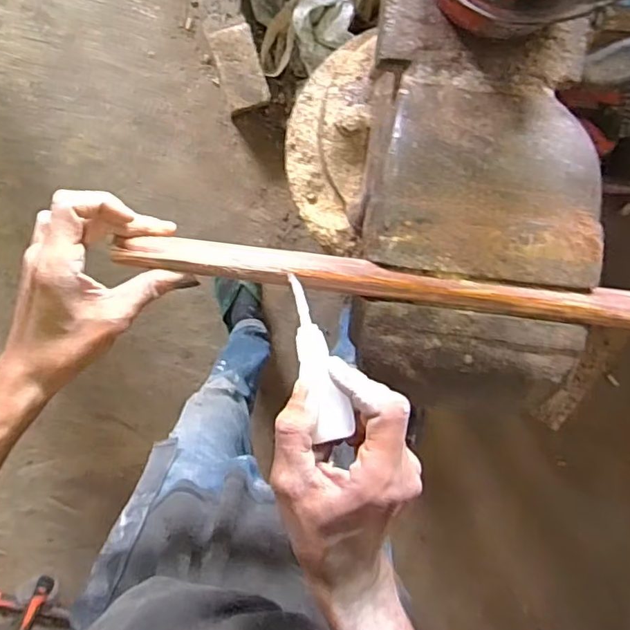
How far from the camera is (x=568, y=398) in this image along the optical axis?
141.0 cm

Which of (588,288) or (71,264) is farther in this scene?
(588,288)

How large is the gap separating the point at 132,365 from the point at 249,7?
87.8 cm

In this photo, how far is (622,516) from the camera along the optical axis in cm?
169.3

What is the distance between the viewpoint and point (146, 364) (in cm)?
134.1

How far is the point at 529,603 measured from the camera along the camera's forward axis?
1.725 m

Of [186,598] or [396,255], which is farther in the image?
[186,598]

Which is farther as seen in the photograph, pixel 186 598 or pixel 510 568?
pixel 510 568

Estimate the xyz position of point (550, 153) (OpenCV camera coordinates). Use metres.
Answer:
(0.154, -0.109, 0.365)

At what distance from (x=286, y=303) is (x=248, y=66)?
55.8cm

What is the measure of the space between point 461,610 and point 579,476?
49.6cm

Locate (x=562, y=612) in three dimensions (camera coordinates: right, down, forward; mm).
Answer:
(684, 812, 1750)

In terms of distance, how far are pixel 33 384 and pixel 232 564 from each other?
0.818 ft

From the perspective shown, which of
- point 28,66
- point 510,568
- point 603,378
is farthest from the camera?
point 510,568

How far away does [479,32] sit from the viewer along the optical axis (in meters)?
0.370

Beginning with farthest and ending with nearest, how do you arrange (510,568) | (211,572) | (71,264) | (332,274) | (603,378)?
(510,568) → (603,378) → (211,572) → (332,274) → (71,264)

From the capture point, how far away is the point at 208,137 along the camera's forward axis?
1203 millimetres

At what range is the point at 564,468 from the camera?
1573mm

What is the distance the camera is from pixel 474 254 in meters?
0.358

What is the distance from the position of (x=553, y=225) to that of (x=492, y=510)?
1417mm

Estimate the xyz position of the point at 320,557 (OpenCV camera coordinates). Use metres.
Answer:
(0.001, 0.131, 0.328)

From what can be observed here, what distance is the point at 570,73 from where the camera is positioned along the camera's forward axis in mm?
396

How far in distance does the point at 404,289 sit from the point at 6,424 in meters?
0.262
